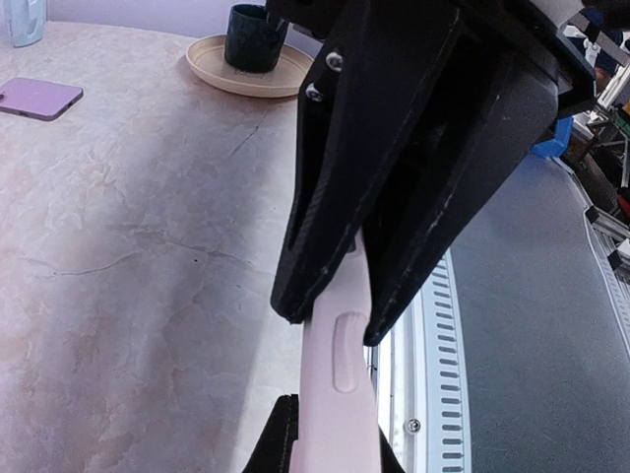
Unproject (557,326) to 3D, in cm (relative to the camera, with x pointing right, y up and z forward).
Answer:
(27.0, -10.0, 31.6)

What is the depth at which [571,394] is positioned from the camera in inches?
10.29

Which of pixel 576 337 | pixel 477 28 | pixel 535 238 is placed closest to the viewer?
pixel 477 28

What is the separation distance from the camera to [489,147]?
67 mm

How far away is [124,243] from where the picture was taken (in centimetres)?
24.1

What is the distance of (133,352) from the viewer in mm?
194

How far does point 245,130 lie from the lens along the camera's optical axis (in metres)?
0.375

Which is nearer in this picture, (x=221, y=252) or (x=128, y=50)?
(x=221, y=252)

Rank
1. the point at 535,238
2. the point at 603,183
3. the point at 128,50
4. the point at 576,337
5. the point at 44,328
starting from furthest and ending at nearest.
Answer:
the point at 603,183, the point at 128,50, the point at 535,238, the point at 576,337, the point at 44,328

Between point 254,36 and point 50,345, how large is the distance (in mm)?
434

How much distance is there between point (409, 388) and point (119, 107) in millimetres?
412

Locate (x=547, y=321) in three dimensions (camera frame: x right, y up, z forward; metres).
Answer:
(0.254, -0.093, 0.316)

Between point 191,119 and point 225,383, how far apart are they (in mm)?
289

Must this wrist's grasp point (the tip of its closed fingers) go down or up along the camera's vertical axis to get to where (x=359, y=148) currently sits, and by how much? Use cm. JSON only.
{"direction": "up", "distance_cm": 6.8}

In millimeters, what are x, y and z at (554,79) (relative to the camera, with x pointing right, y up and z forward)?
(59, 39, 66)

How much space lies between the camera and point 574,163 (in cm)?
64.6

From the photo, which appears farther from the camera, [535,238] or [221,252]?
[535,238]

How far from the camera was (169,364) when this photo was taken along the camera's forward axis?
0.198m

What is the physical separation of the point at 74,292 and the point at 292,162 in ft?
0.803

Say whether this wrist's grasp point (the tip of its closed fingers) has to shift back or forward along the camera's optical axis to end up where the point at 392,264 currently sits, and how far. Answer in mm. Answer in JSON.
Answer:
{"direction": "back", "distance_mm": 18}

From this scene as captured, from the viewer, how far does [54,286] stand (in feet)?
0.656

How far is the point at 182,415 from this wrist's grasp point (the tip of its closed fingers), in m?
0.131

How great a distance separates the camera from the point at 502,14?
0.061 meters

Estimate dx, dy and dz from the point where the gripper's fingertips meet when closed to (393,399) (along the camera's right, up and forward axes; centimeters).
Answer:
(5.3, -6.3, 12.8)

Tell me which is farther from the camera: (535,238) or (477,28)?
(535,238)

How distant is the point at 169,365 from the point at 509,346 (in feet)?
0.940

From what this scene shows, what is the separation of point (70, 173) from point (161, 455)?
0.835ft
